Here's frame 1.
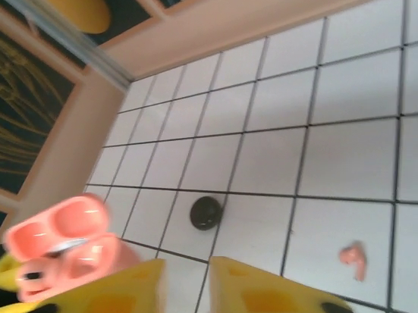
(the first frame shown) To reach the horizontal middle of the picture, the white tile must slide left.
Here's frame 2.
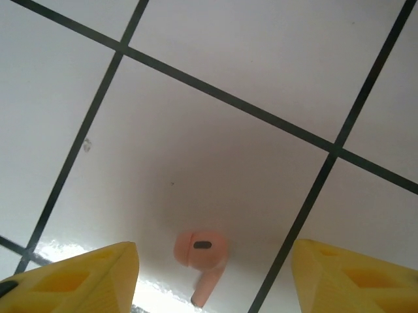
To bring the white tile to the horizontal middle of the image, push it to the right.
